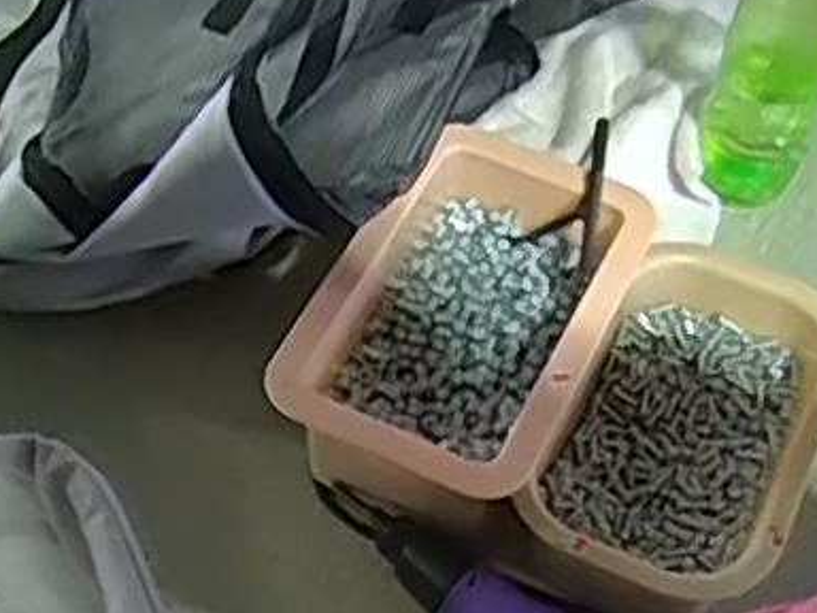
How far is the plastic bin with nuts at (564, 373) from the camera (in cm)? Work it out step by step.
Opposite edges: (530, 148), (369, 497)
Real span ~ 20.5 cm
Apparent span = sqrt((530 - 369)**2 + (497 - 148)**2) = 384 px
Focal length ~ 1260 px
Depth = focal length * real span / apparent span = 1260 * 20.5 / 384 = 67.3 cm
